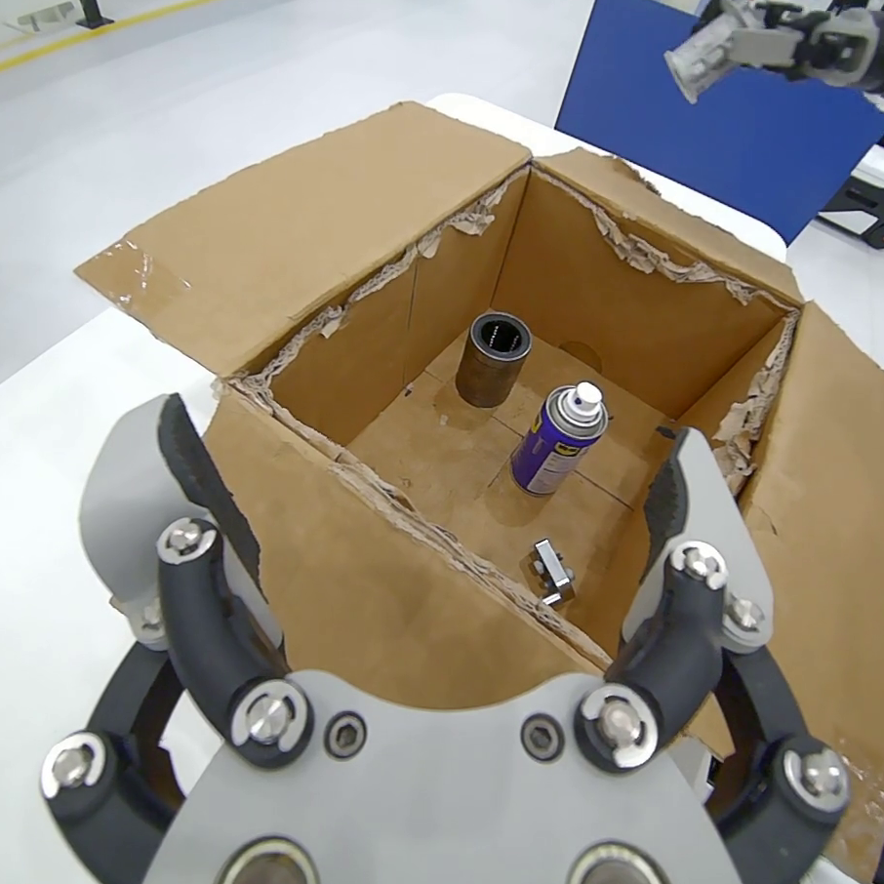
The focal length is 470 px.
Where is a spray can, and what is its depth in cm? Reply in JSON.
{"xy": [569, 423], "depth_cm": 30.5}
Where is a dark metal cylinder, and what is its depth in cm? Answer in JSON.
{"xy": [500, 341], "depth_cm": 39.9}
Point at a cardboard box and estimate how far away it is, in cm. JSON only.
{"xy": [330, 277], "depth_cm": 25.2}
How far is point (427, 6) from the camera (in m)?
2.939
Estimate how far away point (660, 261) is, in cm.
35.5
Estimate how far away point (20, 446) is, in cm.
34.0
